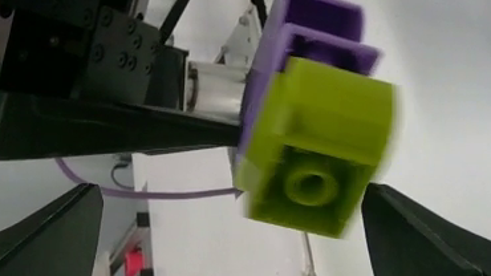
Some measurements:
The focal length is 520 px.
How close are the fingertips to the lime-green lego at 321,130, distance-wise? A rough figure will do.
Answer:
3 cm
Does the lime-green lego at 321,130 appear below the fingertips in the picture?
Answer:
no
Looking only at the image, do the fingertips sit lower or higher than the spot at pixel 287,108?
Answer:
lower
